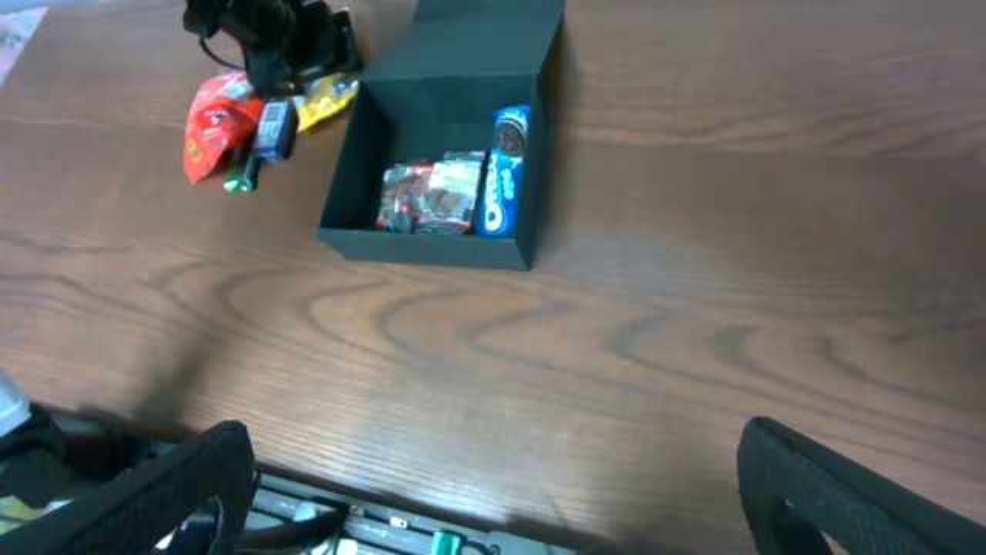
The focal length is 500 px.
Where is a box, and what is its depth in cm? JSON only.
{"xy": [459, 68], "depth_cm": 51.3}
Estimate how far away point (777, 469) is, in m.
0.08
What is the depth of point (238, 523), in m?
0.09
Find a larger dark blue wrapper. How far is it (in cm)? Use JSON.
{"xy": [504, 167], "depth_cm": 49.6}
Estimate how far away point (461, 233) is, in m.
0.51
